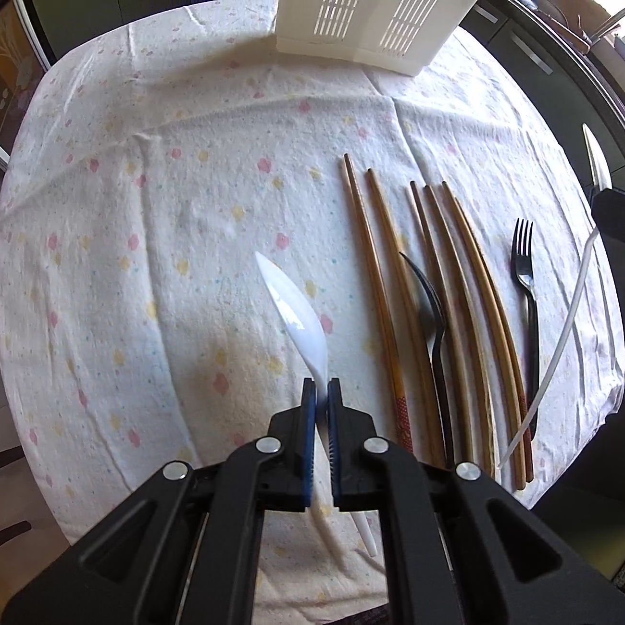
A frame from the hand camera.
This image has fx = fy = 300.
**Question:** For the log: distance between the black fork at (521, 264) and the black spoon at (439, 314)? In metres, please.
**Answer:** 0.095

